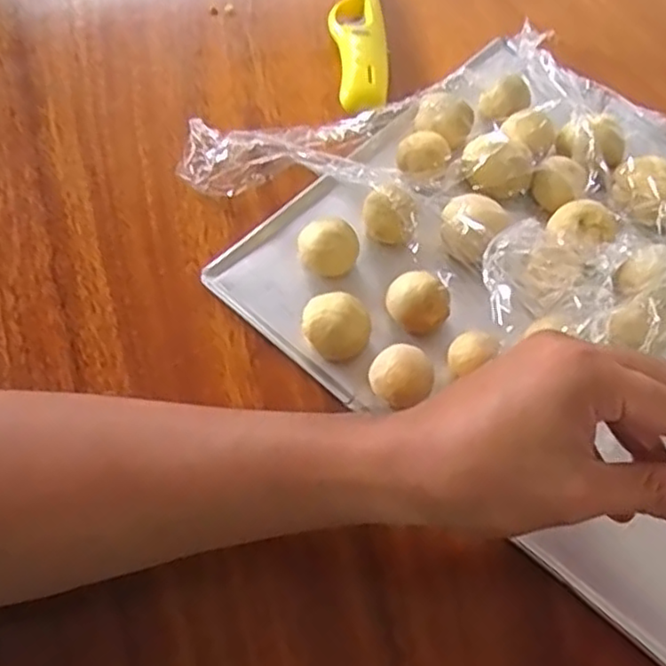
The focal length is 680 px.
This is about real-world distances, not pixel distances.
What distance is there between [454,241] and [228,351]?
0.148m

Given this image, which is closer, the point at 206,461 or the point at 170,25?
the point at 206,461

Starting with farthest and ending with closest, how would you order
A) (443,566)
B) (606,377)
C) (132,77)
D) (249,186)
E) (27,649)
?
(132,77), (249,186), (443,566), (27,649), (606,377)

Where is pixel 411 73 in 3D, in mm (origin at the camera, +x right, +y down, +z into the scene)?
(60, -199, 524)

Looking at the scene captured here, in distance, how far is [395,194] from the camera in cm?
41.7

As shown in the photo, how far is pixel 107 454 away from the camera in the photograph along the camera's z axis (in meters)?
0.277

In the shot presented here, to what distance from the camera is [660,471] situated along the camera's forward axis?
0.909 ft

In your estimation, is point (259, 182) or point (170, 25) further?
point (170, 25)

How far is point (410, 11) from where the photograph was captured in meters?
0.556

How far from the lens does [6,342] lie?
387mm

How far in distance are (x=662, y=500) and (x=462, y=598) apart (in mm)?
111

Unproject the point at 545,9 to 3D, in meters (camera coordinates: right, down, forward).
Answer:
(0.184, -0.281, 0.593)

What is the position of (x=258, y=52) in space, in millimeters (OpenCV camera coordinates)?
(-57, -216, 527)

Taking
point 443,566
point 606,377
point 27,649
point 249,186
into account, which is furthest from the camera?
point 249,186

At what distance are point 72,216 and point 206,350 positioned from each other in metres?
0.131

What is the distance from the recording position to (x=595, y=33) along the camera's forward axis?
579mm

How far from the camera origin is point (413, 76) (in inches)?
20.66

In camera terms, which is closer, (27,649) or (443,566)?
(27,649)

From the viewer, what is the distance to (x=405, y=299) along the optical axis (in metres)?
0.391

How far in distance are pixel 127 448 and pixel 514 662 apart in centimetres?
20.5

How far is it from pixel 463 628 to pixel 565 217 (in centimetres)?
25.1

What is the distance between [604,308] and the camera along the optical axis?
1.254ft

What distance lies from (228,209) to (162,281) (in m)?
0.066
